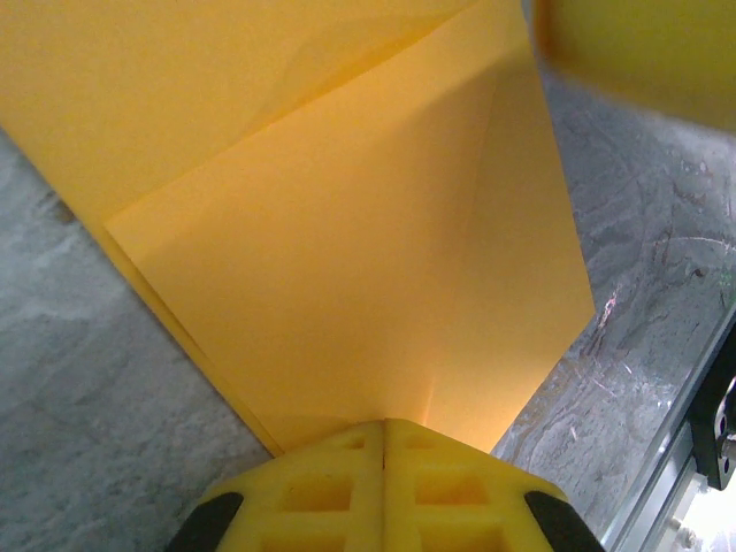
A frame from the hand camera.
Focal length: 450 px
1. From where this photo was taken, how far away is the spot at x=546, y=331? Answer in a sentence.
In this image, the depth of the spot at x=546, y=331 is roughly 127 mm.
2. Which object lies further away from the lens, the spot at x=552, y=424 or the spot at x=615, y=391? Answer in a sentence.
In terms of distance to the camera, between the spot at x=552, y=424 and the spot at x=615, y=391 the larger belongs to the spot at x=615, y=391.
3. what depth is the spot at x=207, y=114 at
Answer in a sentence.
The camera is separated from the spot at x=207, y=114 by 63 mm.
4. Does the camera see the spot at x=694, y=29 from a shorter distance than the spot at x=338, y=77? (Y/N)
Y
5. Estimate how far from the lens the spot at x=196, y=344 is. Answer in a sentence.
The depth at the spot at x=196, y=344 is 68 mm.
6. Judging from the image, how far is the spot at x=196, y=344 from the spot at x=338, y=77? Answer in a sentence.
The spot at x=196, y=344 and the spot at x=338, y=77 sit about 49 mm from each other.
